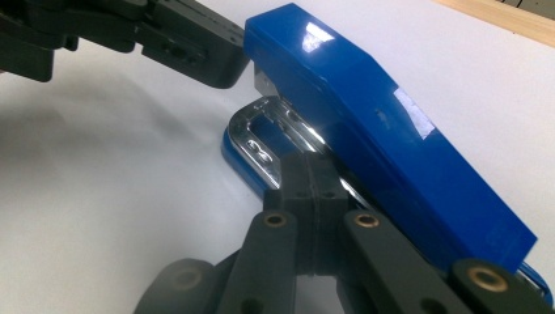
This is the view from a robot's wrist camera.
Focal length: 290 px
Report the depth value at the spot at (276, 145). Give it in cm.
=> Looks like 11.7 centimetres.
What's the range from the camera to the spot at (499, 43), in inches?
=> Its depth is about 7.7 inches.
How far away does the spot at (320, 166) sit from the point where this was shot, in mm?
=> Roughly 84 millimetres.
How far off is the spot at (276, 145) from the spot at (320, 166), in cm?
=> I'd say 3.6 centimetres.
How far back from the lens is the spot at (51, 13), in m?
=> I'd say 0.079 metres.
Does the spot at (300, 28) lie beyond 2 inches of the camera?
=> Yes
